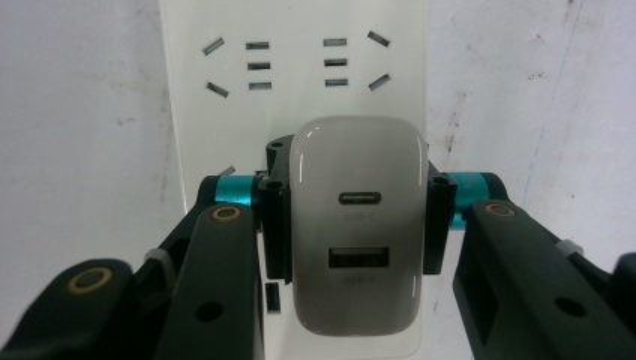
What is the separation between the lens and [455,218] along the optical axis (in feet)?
0.297

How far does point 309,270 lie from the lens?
88mm

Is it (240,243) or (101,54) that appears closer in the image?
(240,243)

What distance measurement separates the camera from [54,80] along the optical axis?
135 millimetres

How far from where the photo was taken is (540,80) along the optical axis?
0.137 metres

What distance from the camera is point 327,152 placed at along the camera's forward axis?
8.3cm

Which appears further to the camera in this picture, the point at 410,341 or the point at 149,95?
the point at 149,95

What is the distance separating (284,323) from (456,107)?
11.2 cm

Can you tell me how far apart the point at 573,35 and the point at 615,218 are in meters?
0.084

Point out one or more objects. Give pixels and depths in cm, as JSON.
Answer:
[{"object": "white power strip", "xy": [293, 90], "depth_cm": 10.9}, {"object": "white USB charger", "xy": [354, 225], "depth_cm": 8.5}]

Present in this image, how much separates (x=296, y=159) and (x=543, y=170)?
12.2 cm

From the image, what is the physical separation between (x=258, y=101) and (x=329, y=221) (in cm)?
5.0

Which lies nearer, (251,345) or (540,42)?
(251,345)

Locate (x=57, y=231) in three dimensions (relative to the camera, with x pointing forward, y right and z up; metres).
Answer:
(0.146, -0.117, -0.024)

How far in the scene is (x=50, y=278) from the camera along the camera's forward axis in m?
0.150

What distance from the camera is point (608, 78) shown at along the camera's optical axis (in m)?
0.138

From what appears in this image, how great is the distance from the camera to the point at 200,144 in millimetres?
111

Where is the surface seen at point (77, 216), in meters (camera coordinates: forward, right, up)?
(0.145, -0.108, -0.017)
